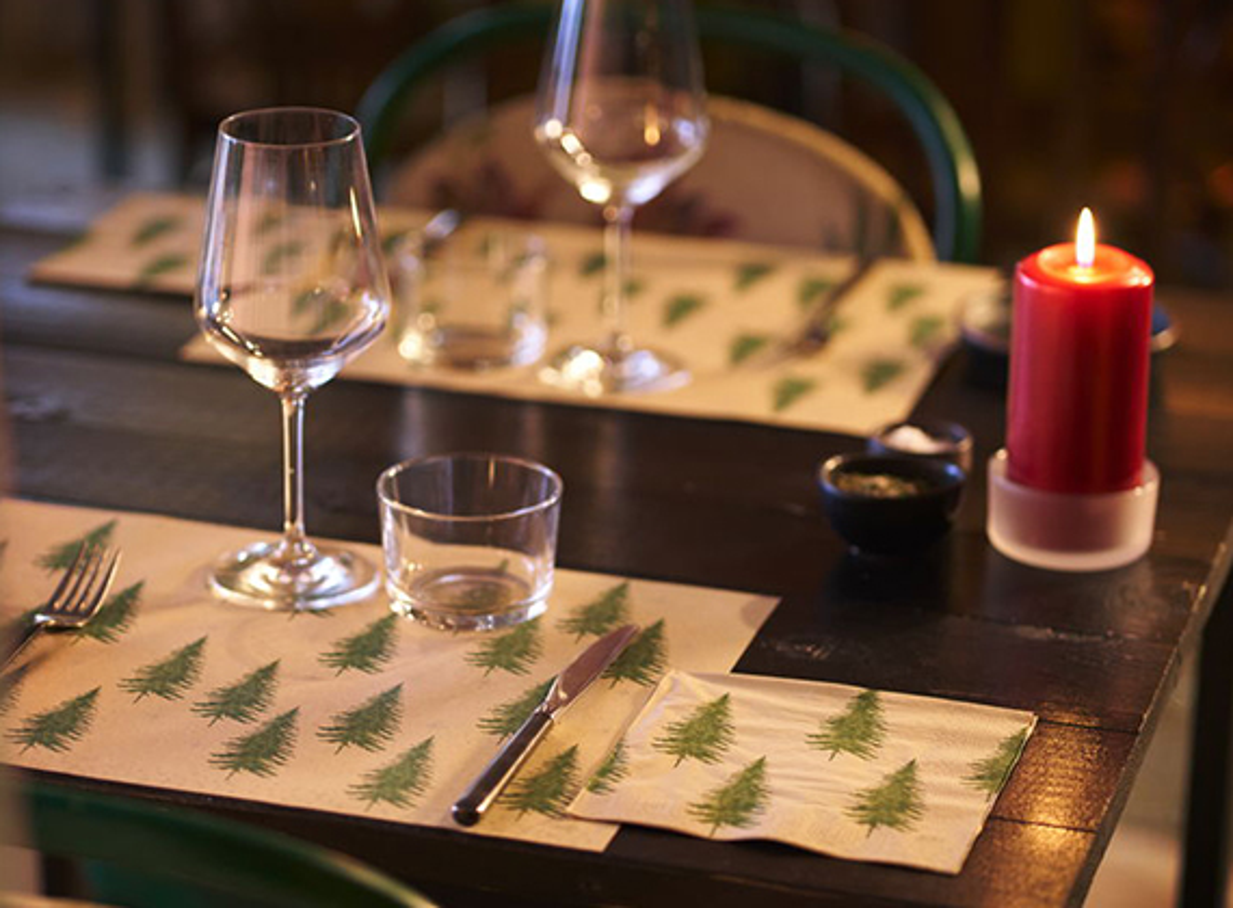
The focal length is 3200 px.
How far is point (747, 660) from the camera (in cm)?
140.7
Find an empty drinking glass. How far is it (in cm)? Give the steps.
Pixel: (468, 539)
Edges: (381, 526), (554, 550)
Apparent size = √((554 - 381)² + (550 - 526)²) = 175 px
True size ≈ 8.0 cm
Depth = focal length × true size / apparent size = 3200 × 8.0 / 175 = 146.3 cm
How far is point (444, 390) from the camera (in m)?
1.740
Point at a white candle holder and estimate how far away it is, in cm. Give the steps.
Pixel: (1069, 522)
Edges: (989, 517), (1154, 526)
Apparent size = √((1154 - 989)² + (526 - 517)²) = 165 px
True size ≈ 7.8 cm
Depth = focal length × true size / apparent size = 3200 × 7.8 / 165 = 151.3 cm
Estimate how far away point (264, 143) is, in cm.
140.1
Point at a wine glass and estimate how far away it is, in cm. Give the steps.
Pixel: (290, 312)
Edges: (290, 109), (295, 606)
Apparent size = √((295 - 290)² + (606 - 109)²) = 497 px
True size ≈ 22.1 cm
Depth = focal length × true size / apparent size = 3200 × 22.1 / 497 = 142.3 cm
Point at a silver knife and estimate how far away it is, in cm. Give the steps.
Pixel: (541, 723)
Edges: (457, 822), (626, 625)
Apparent size = √((626 - 457)² + (822 - 625)²) = 260 px
True size ≈ 10.8 cm
Depth = focal length × true size / apparent size = 3200 × 10.8 / 260 = 132.9 cm
